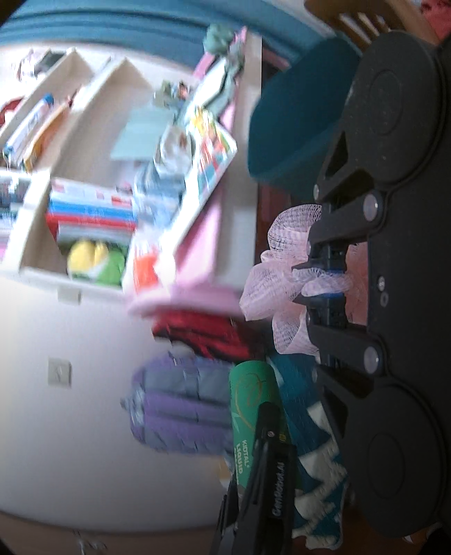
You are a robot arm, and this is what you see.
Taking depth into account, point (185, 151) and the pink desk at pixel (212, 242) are twenty-eight centimetres apart.
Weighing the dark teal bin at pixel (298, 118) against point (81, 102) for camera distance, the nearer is the dark teal bin at pixel (298, 118).
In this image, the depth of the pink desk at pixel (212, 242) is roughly forty-one centimetres.
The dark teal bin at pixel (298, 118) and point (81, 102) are eighty-six centimetres apart.
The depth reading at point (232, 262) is forty-four centimetres.
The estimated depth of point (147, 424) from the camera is seventy-one centimetres.
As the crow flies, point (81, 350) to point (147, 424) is thirty-three centimetres.
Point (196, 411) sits seventy-two centimetres from the camera.
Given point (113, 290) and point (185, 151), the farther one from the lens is point (113, 290).
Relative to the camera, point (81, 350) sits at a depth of seventy-five centimetres.
